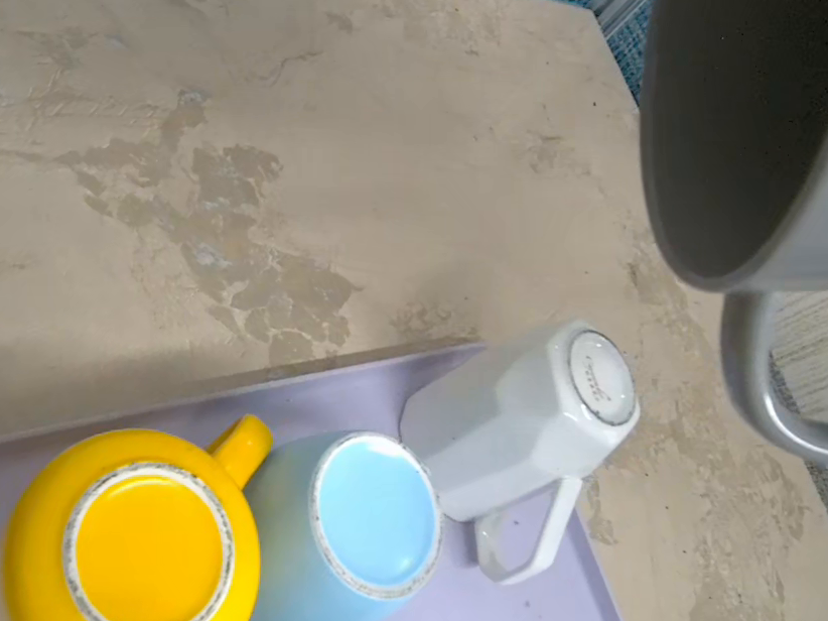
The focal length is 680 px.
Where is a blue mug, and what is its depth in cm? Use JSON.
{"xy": [337, 493], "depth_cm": 23.8}
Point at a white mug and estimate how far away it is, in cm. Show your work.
Position in the image: (519, 421)
Endpoints: (482, 352), (575, 501)
Apparent size = sqrt((575 - 482)^2 + (501 - 352)^2) = 176 px
Real size: about 8.2 cm
Distance from the camera = focal length * real size / apparent size = 680 * 8.2 / 176 = 31.7 cm
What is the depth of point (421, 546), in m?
0.25
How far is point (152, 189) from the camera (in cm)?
36.9
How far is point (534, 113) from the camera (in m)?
0.60
